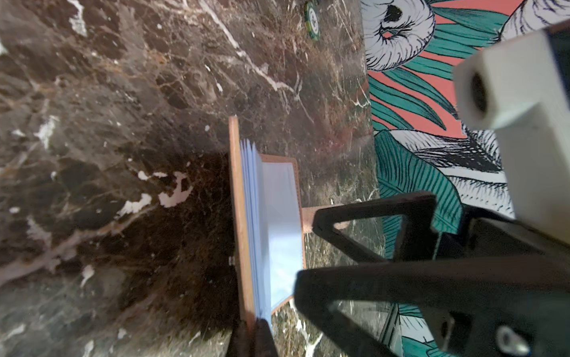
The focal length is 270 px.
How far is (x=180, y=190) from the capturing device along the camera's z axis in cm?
12.6

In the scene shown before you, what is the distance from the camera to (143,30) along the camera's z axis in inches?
4.63

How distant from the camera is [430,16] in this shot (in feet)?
2.130

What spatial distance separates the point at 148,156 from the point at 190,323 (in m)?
0.076

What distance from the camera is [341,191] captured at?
37.0 cm

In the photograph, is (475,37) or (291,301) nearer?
(291,301)

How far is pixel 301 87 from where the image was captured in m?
0.280

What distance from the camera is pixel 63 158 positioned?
8.3 cm

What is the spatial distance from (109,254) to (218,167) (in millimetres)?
74

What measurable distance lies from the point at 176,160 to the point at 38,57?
0.203 feet

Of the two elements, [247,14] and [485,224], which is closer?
[485,224]

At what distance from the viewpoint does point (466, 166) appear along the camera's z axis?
61.8cm

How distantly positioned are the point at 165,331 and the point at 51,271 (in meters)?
0.053

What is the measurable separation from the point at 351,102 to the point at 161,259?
0.416 m

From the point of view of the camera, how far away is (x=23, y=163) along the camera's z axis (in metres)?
0.074

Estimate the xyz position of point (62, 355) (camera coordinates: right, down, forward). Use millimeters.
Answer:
(-73, 54, 78)

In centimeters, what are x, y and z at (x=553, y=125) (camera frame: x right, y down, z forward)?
(9.6, -1.8, 11.2)

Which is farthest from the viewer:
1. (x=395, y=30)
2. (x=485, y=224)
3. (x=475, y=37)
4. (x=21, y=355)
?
(x=395, y=30)

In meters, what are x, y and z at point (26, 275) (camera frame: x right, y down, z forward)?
(-0.079, 0.028, 0.072)

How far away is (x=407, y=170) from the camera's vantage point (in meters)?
0.667

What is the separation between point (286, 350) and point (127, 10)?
0.224 m

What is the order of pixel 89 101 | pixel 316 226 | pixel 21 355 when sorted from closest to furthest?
1. pixel 21 355
2. pixel 89 101
3. pixel 316 226

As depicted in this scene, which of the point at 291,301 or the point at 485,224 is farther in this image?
the point at 291,301
